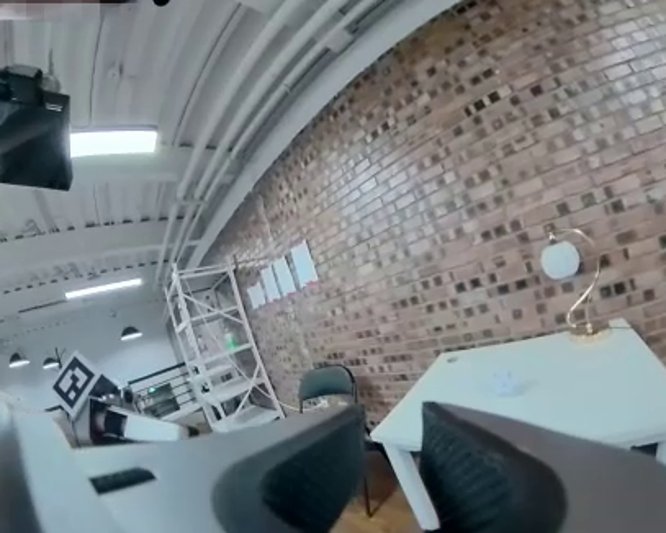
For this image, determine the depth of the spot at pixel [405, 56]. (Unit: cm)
107.4

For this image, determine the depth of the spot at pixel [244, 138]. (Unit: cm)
182.7

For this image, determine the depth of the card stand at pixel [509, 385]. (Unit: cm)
51.7

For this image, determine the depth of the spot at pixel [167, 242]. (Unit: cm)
327.9

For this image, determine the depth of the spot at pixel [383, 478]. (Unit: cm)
126.9

